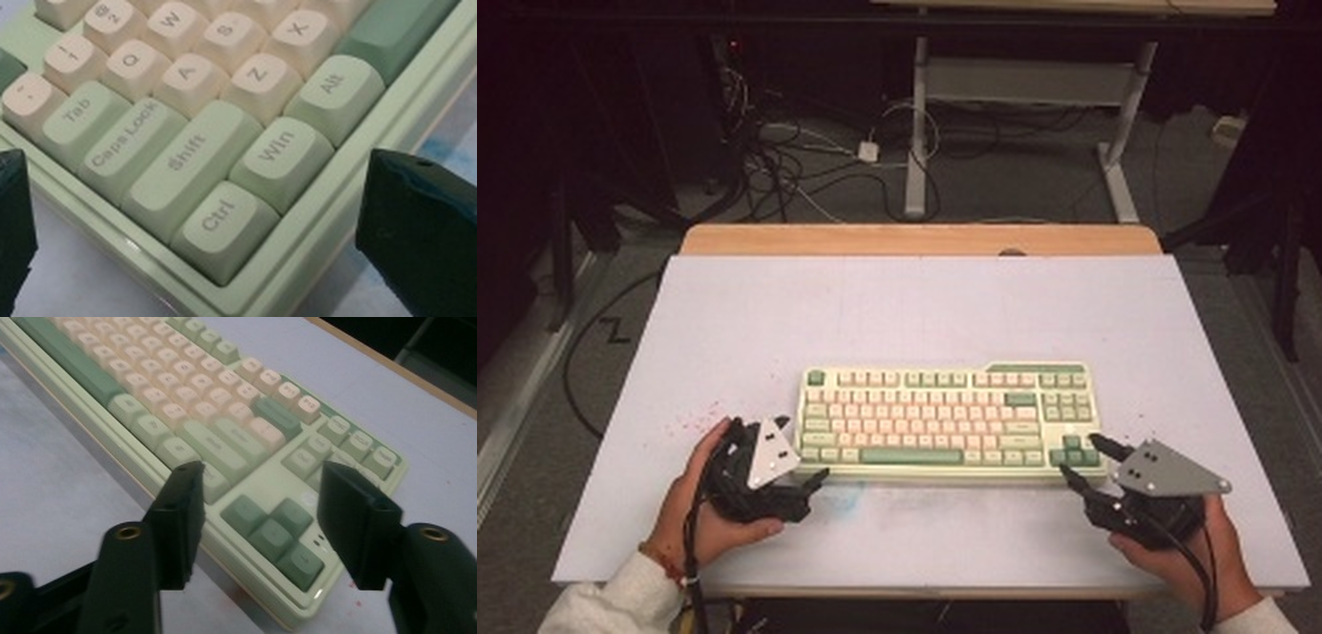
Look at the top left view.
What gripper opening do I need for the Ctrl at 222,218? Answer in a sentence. I'd say 2.1 centimetres.
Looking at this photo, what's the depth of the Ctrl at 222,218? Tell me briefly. Approximately 11.1 centimetres.
